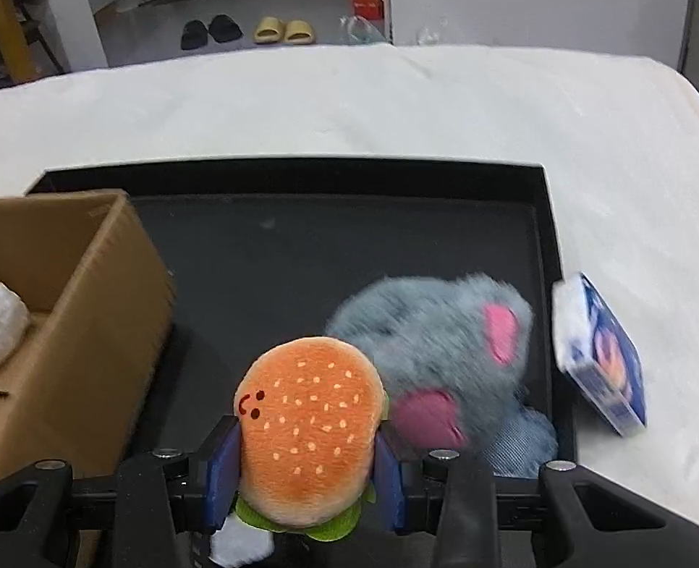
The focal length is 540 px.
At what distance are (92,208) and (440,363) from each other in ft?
0.608

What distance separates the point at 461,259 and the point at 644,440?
6.09 inches

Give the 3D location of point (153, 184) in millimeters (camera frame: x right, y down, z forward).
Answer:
(-154, -80, 404)

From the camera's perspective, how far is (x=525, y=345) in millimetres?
218

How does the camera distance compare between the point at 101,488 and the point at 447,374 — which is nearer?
the point at 101,488

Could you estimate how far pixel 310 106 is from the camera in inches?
20.39

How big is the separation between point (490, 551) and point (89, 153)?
0.554m

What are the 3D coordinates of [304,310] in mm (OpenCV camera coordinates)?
(-26, 15, 312)

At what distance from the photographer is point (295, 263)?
34.0 cm

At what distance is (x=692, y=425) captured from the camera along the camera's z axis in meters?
0.233

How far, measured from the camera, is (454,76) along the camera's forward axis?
0.540 metres

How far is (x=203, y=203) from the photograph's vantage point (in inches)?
15.58

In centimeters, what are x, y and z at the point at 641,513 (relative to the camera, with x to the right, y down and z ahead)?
(4.7, 3.6, 7.1)

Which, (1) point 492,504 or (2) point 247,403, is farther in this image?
(2) point 247,403

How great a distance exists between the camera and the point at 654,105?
1.539ft

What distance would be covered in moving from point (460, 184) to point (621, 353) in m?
0.176

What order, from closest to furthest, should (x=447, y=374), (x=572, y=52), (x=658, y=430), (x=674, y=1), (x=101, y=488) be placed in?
(x=101, y=488) → (x=447, y=374) → (x=658, y=430) → (x=572, y=52) → (x=674, y=1)

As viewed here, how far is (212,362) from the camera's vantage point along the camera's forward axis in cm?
29.1

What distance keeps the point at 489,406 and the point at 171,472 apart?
0.469 ft

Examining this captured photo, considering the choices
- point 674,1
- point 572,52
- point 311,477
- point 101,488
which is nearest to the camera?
point 101,488

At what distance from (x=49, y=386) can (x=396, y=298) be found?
0.151 metres

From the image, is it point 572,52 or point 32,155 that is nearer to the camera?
point 32,155

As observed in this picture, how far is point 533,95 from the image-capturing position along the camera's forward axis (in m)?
0.496
